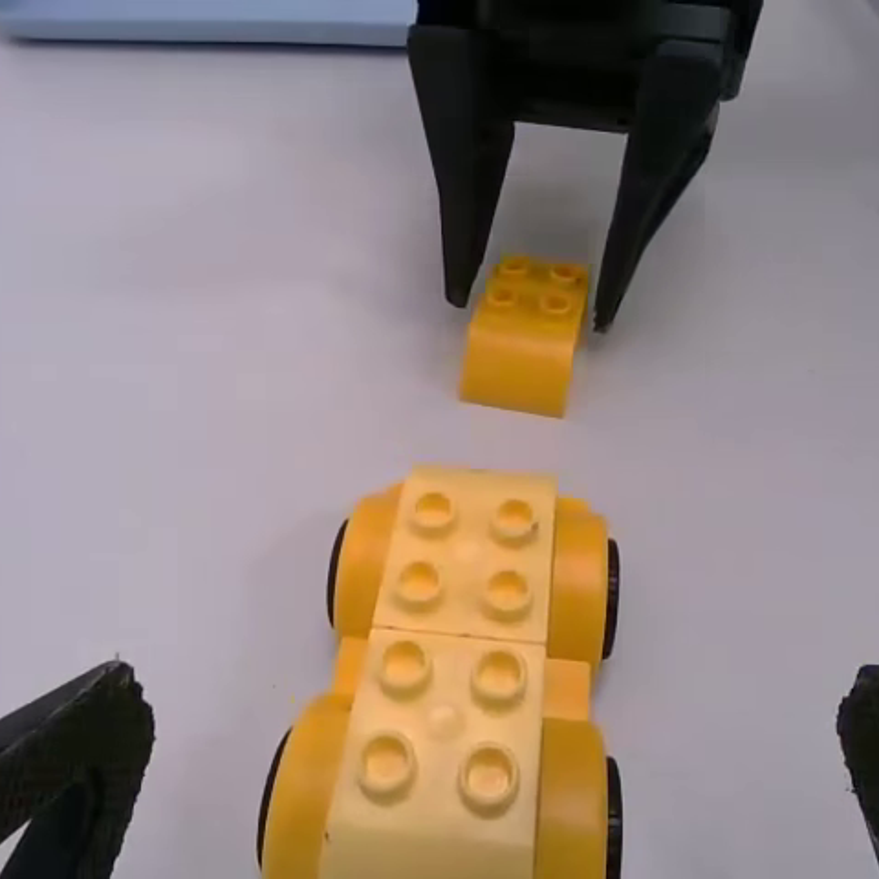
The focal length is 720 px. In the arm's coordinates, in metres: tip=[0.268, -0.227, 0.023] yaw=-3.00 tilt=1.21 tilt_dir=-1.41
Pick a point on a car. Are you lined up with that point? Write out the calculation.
Car: pixel (464, 641)
Going straight down, the gripper lands at: (498, 765)
Gap right in the picture ~ -0.006 m
Gap up in the picture ~ 0.021 m
Picture right, in the arm's axes = (cos(yaw), sin(yaw)) = (cos(-3.00), sin(-3.00)) = (-0.990, -0.141)
Picture up, in the arm's axes = (-sin(yaw), cos(yaw)) = (0.141, -0.990)
Move = gap right * picture right + gap up * picture up = -0.006 * (-0.990, -0.141) + 0.021 * (0.141, -0.990) = (0.009, -0.020) m
New position = tip + move = (0.268, -0.227) + (0.009, -0.020) = (0.277, -0.247) m
Distance to move = sqrt(0.009**2 + (-0.020)**2) = 0.022 m
Lined up (within 0.02 m)? 0.022 >= 0.02, so no
